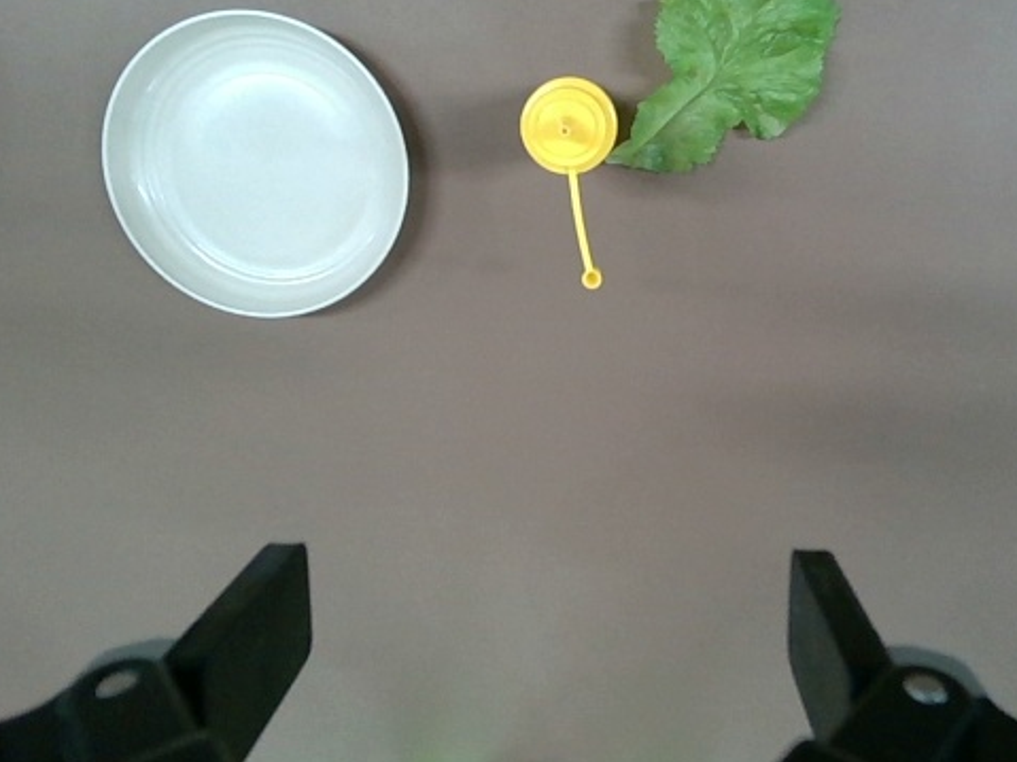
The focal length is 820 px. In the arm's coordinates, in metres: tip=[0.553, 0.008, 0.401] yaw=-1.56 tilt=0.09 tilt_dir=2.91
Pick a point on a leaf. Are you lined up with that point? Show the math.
Leaf: at (744, 20)
Going straight down, the gripper lands at: (600, 238)
Gap right in the picture ≈ 0.094 m
Gap up in the picture ≈ 0.141 m
Picture right, in the arm's axes = (cos(yaw), sin(yaw)) = (cos(-1.56), sin(-1.56)) = (0.011, -1.000)
Picture up, in the arm's axes = (-sin(yaw), cos(yaw)) = (1.000, 0.011)
Move = gap right · picture right + gap up · picture up = 0.094 · (0.011, -1.000) + 0.141 · (1.000, 0.011) = (0.142, -0.092) m
Target = tip + move = (0.553, 0.008) + (0.142, -0.092) = (0.695, -0.084) m
Length of the move = √(0.142² + (-0.092)²) = 0.169 m
Lined up (within 0.02 m)? 0.169 ≥ 0.02, so no
